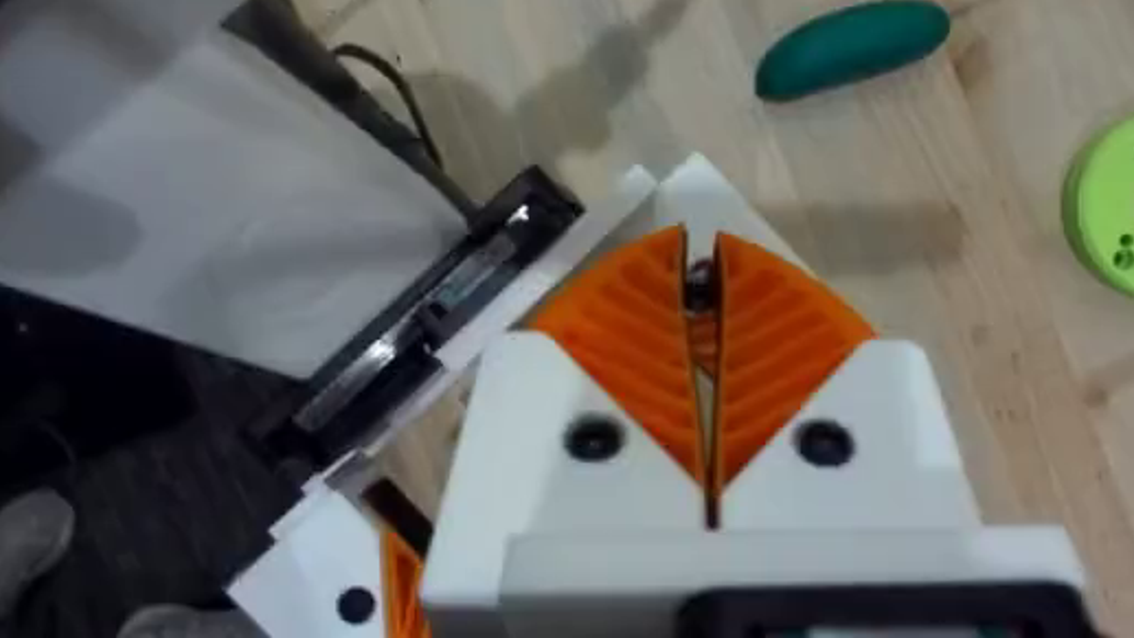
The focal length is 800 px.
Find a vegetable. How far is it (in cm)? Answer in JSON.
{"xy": [854, 49], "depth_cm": 35.5}
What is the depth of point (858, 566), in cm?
9.4
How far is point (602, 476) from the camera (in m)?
0.111
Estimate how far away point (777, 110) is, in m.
0.386
